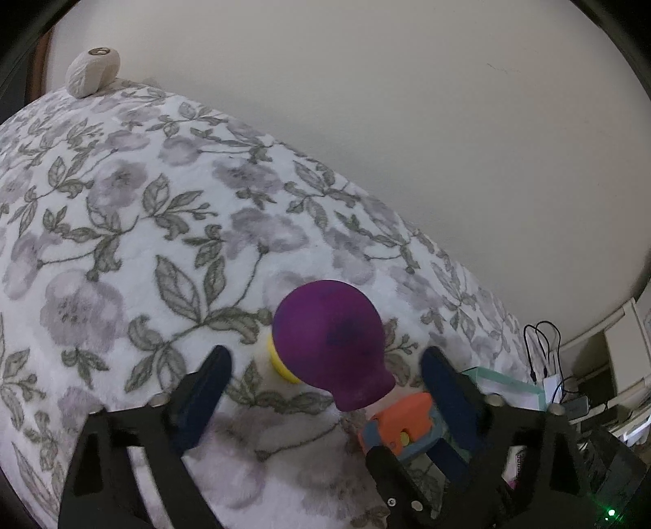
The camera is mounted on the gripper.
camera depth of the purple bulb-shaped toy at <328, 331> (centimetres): 11.0
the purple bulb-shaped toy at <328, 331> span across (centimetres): 5.4
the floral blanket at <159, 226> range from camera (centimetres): 16.0
